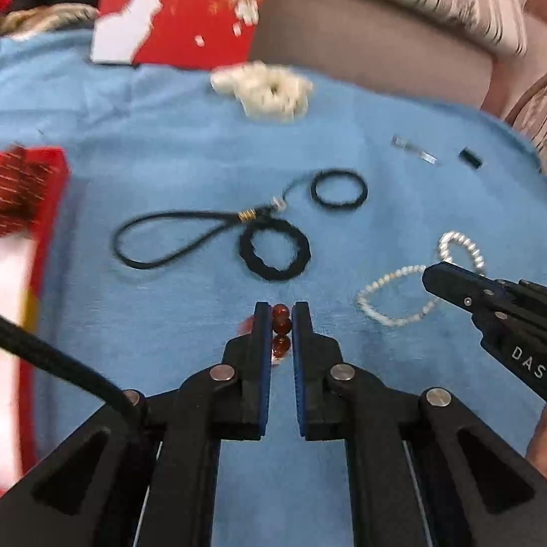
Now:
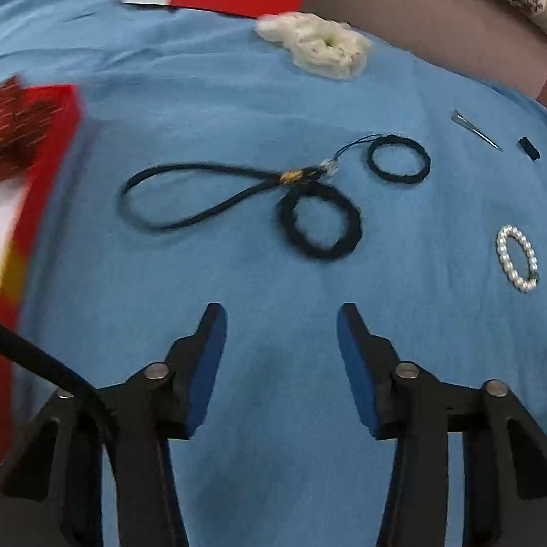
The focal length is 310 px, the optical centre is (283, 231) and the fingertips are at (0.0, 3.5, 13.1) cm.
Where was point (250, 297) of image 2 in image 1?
[221, 317]
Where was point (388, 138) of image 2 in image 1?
[329, 171]
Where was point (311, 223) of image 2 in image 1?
[266, 251]
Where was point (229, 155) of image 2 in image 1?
[195, 201]
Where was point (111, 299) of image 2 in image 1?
[111, 329]
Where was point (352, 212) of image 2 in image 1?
[301, 239]
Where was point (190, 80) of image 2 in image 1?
[157, 137]
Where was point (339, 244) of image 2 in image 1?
[291, 266]
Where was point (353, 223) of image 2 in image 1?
[303, 248]
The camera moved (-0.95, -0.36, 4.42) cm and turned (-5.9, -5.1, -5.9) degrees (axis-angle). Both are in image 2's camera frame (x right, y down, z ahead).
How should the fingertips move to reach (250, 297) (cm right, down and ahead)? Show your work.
Match in image 1: (221, 317)
Lens distortion: too large to triangulate
Estimated depth ≈ 16.4 cm
Right of the camera = (x − centre x) × depth ÷ focal length = (250 − 283) × 16.4 ÷ 310 = -1.7 cm
Down from the camera = (y − centre y) × depth ÷ focal length = (297 − 231) × 16.4 ÷ 310 = 3.5 cm
From the fingertips = (right, down, depth) − fingertips = (-1.7, 3.5, 16.4) − (0.0, 3.5, 13.1) = (-1.7, 0.0, 3.3) cm
Between the fingers? no
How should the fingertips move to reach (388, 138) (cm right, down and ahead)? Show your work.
Match in image 1: (329, 171)
Lens distortion: too large to triangulate
Estimated depth ≈ 24.2 cm
Right of the camera ≈ 8.9 cm
Down from the camera ≈ -7.9 cm
From the fingertips = (right, down, depth) − fingertips = (8.9, -7.9, 24.2) − (0.0, 3.5, 13.1) = (8.9, -11.4, 11.1) cm
Between the fingers? no
